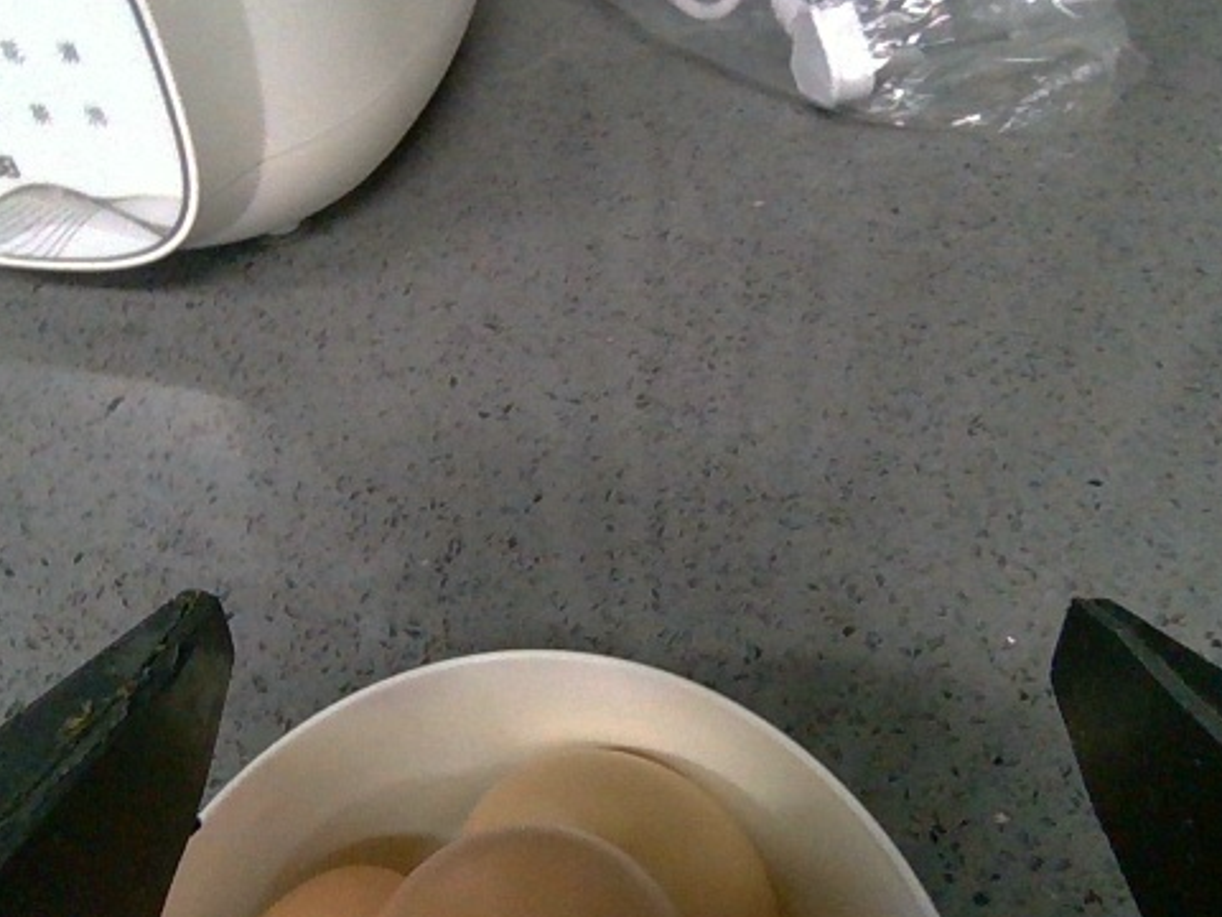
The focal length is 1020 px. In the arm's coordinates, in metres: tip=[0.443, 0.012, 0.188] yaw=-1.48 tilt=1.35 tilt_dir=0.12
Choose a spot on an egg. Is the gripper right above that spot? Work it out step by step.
Egg: pixel (625, 798)
Where the gripper would land: (651, 873)
Offset right in the picture: about -0.003 m
Offset up in the picture: about 0.011 m
Picture right, in the arm's axes = (cos(yaw), sin(yaw)) = (cos(-1.48), sin(-1.48)) = (0.091, -0.996)
Picture up, in the arm's axes = (-sin(yaw), cos(yaw)) = (0.996, 0.091)
Move = offset right * picture right + offset up * picture up = -0.003 * (0.091, -0.996) + 0.011 * (0.996, 0.091) = (0.011, 0.004) m
Goal = tip + move = (0.443, 0.012) + (0.011, 0.004) = (0.454, 0.016) m
Length of the move = sqrt(0.011^2 + 0.004^2) = 0.012 m
Lined up (within 0.02 m)? 0.012 < 0.02, so yes
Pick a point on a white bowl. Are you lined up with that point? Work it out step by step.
White bowl: pixel (380, 773)
Where the gripper would land: (651, 873)
Offset right in the picture: about -0.042 m
Offset up in the picture: about 0.020 m
Picture right, in the arm's axes = (cos(yaw), sin(yaw)) = (cos(-1.48), sin(-1.48)) = (0.091, -0.996)
Picture up, in the arm's axes = (-sin(yaw), cos(yaw)) = (0.996, 0.091)
Move = offset right * picture right + offset up * picture up = -0.042 * (0.091, -0.996) + 0.020 * (0.996, 0.091) = (0.016, 0.044) m
Goal = tip + move = (0.443, 0.012) + (0.016, 0.044) = (0.459, 0.056) m
Length of the move = sqrt(0.016^2 + 0.044^2) = 0.047 m
Lined up (within 0.02 m)? 0.047 >= 0.02, so no
